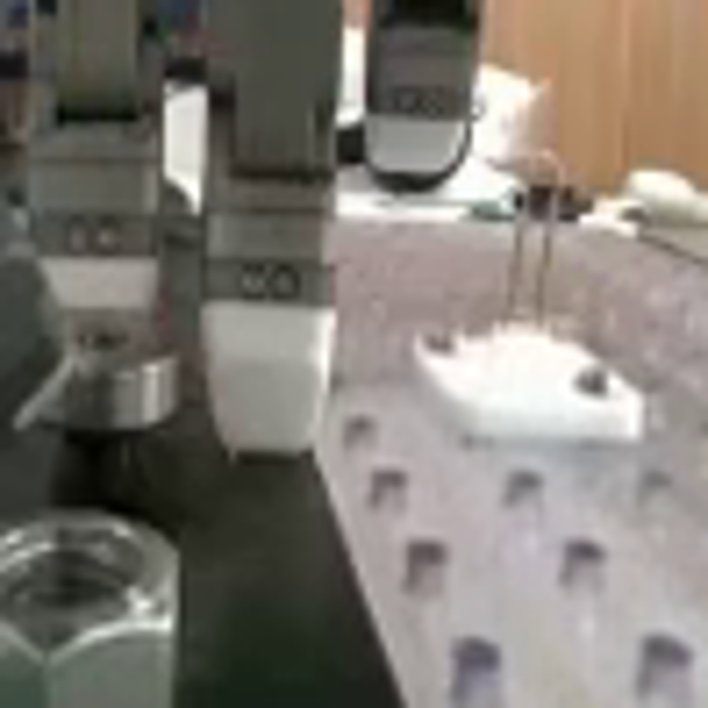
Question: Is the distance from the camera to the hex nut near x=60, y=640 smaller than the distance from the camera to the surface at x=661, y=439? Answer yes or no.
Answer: yes

